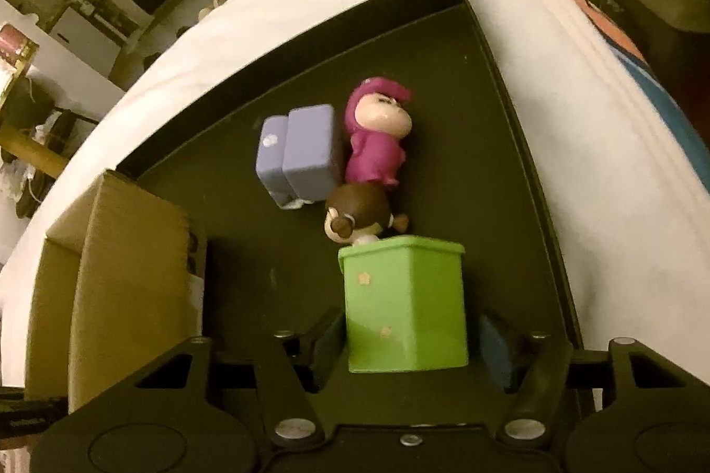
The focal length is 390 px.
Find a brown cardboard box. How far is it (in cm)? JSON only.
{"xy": [122, 261], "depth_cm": 18.8}
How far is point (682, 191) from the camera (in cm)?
13.6
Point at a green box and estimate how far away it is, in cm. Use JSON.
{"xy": [404, 289], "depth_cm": 12.3}
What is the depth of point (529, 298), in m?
0.159
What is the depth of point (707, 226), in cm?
12.7
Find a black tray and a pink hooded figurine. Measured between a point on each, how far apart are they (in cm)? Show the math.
Black tray: at (471, 191), depth ~ 19.5 cm
Pink hooded figurine: at (378, 122), depth ~ 20.3 cm
Gap across the image ~ 6.1 cm
Depth gap = 20.3 - 19.5 = 0.8 cm
Total distance = sqrt(gap across the image**2 + depth gap**2) = sqrt(6.1**2 + 0.8**2) = 6.2 cm
